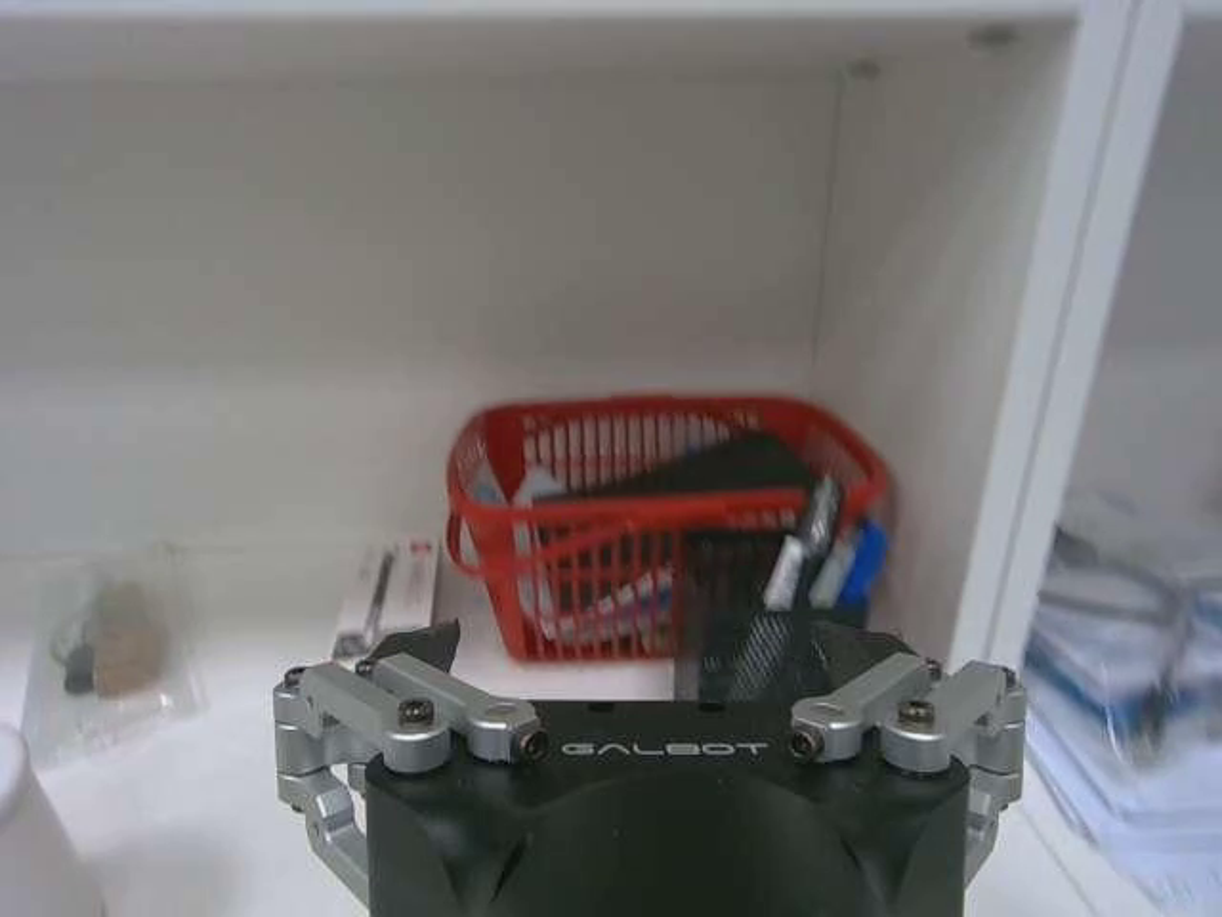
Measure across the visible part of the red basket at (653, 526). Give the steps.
Real size ≈ 23.3 cm
Opposite edges: (447, 531), (855, 523)
Size in pixels = √((855 − 447)² + (531 − 523)²) = 408 px
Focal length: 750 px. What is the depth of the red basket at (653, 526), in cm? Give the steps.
Depth = focal length × real size ÷ size in pixels = 750 × 23.3 ÷ 408 = 42.8 cm
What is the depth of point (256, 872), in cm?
32.1
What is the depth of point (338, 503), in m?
0.575
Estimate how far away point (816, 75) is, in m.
0.473
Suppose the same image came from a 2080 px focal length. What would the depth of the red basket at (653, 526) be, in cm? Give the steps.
Depth = focal length × real size ÷ size in pixels = 2080 × 23.3 ÷ 408 = 118.8 cm
